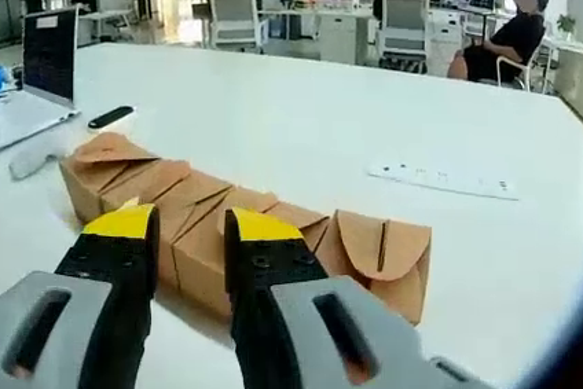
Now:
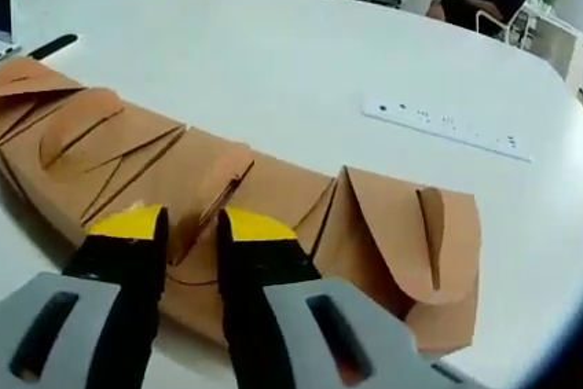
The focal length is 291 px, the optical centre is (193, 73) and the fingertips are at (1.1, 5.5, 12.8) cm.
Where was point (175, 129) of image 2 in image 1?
[228, 188]
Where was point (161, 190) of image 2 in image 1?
[219, 223]
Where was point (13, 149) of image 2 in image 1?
[109, 198]
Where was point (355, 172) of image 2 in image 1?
[343, 213]
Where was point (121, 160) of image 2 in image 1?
[193, 207]
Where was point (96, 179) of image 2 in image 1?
[177, 218]
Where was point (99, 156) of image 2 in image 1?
[177, 205]
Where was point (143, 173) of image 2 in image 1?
[207, 215]
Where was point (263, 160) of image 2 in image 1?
[284, 205]
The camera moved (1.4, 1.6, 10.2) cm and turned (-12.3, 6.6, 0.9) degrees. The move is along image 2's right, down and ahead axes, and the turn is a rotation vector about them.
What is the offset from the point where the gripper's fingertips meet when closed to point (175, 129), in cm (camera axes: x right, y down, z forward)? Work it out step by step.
In image 1: (228, 188)
Lens distortion: too large to triangulate
Estimated depth ≈ 18.0 cm
Right of the camera = (x − centre x) × depth / focal length = (175 − 193) × 18.0 / 291 = -1.1 cm
Down from the camera = (y − centre y) × depth / focal length = (129 − 73) × 18.0 / 291 = 3.5 cm
From the fingertips = (right, down, depth) − fingertips = (-1.1, 3.5, 18.0) − (1.1, 5.5, 12.8) = (-2.2, -2.0, 5.2) cm
Between the fingers? no
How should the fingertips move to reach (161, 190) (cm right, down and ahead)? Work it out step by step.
In image 1: (219, 223)
Lens distortion: too large to triangulate
Estimated depth ≈ 13.5 cm
Right of the camera ≈ -1.6 cm
Down from the camera ≈ 5.8 cm
From the fingertips = (right, down, depth) − fingertips = (-1.6, 5.8, 13.5) − (1.1, 5.5, 12.8) = (-2.7, 0.3, 0.7) cm
Between the fingers? maybe
